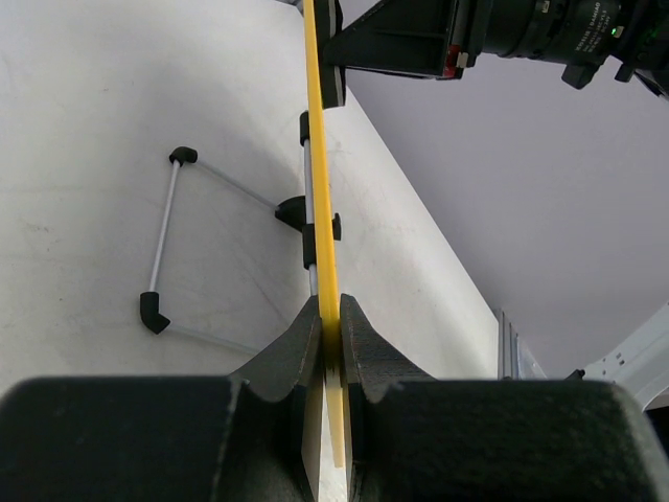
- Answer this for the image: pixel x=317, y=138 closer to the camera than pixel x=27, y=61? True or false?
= true
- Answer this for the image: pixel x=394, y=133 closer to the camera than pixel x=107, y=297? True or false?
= false
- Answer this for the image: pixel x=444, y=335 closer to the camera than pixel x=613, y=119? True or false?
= true
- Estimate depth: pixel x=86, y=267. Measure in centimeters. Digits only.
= 21.9
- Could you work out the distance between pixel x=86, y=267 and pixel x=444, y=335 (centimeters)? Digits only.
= 46.9
